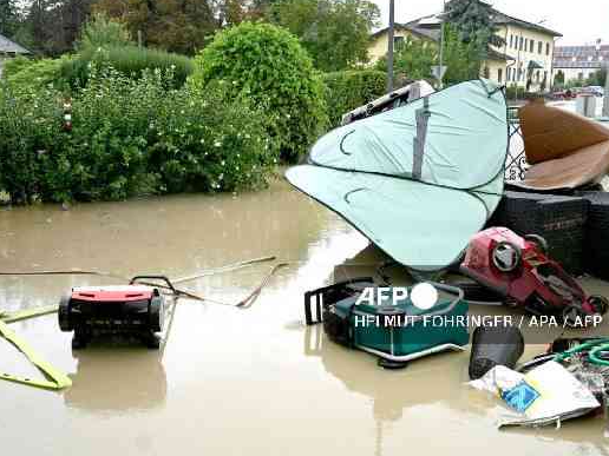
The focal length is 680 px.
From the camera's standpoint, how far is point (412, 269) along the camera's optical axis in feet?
16.8

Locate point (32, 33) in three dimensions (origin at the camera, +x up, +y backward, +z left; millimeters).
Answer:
(13044, -45007, 18226)

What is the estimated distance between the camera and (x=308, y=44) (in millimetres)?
30936

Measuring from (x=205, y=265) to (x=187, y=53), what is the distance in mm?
28899

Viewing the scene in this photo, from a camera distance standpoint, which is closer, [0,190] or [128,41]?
[0,190]

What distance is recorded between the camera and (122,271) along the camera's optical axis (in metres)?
5.92

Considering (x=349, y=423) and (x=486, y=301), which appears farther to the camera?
(x=486, y=301)

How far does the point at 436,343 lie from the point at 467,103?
3456mm

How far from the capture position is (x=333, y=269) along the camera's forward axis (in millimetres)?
6183

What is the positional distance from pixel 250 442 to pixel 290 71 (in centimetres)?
994

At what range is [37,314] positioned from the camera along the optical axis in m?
4.82

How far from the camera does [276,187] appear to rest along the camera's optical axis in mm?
10709

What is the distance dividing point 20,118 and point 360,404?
6.58 meters

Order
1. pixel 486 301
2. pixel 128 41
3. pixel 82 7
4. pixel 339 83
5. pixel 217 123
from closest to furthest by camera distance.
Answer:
pixel 486 301 → pixel 217 123 → pixel 339 83 → pixel 128 41 → pixel 82 7

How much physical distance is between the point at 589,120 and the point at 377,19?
2901 centimetres

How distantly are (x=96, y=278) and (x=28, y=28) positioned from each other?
146 ft

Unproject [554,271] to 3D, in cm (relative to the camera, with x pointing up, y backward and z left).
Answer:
(-31, -480, -174)

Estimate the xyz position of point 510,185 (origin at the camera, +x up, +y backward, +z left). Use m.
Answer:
(0.41, -6.63, -1.99)

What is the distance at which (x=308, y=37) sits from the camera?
30.4 m

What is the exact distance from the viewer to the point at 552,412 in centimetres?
331

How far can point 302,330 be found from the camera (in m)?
4.59

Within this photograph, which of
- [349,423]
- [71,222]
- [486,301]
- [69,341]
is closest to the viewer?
[349,423]
